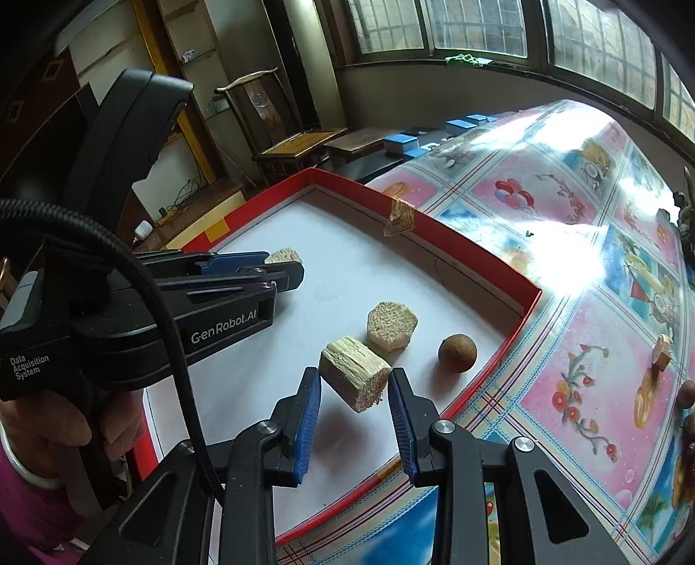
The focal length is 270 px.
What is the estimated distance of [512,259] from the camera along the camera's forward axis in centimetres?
19.0

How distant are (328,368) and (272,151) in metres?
1.558

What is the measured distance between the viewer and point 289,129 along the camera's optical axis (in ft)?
4.651

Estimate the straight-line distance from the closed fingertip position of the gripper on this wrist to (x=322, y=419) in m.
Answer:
0.031

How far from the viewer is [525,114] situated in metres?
0.262

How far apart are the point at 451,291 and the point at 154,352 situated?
6.79 inches

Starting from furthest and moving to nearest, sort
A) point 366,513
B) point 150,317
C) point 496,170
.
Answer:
point 496,170, point 366,513, point 150,317

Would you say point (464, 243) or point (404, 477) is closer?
point (404, 477)

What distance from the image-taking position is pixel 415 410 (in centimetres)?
8.7

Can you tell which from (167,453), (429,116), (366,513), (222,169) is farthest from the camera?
(222,169)

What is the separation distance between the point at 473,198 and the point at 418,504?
262 mm

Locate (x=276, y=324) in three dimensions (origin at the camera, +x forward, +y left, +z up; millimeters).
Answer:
(181, 51, -11)

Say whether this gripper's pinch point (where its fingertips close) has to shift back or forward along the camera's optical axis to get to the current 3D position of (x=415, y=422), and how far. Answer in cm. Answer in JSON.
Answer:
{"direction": "back", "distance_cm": 4.9}

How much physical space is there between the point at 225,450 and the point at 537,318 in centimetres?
19.7

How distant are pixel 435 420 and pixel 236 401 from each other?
0.124 metres

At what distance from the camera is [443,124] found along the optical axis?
1.164 metres

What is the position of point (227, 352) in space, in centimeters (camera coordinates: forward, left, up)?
(17.4, 8.7, -3.1)

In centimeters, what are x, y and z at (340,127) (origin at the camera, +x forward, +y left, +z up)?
(157.4, 6.6, 128.2)

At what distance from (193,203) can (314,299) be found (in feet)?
6.008

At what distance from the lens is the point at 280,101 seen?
1251 millimetres

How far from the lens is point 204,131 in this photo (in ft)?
4.260

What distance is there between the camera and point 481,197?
0.758 feet

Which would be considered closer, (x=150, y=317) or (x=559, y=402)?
(x=150, y=317)

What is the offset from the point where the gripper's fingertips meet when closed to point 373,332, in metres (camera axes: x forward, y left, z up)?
(0.018, -0.012, 0.024)

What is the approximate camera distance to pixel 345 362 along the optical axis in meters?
0.117

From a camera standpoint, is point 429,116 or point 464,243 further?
point 429,116

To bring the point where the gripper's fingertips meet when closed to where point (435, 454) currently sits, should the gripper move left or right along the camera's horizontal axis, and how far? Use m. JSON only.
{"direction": "right", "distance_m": 0.025}
